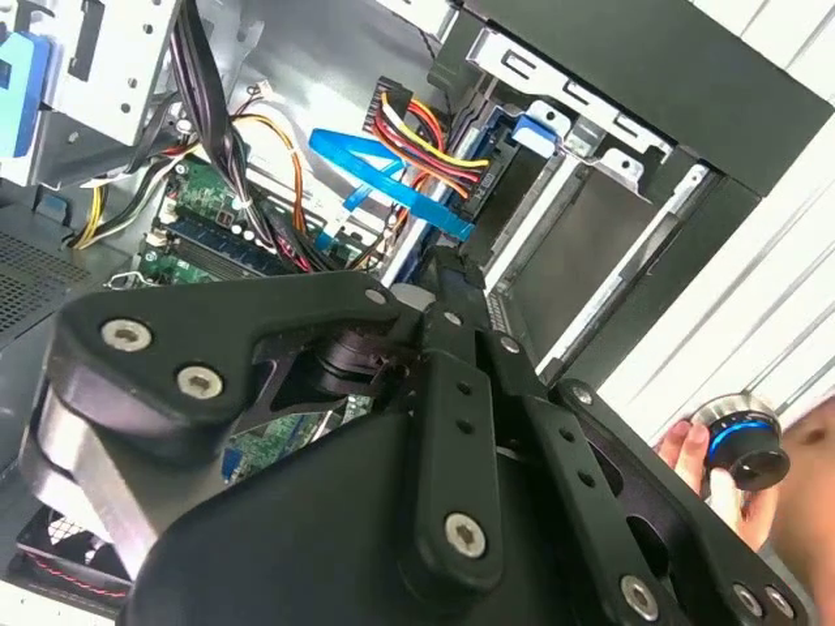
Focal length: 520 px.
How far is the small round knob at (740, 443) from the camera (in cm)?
40.2
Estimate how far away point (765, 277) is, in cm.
38.9
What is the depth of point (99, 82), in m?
0.189
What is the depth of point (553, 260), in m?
0.330
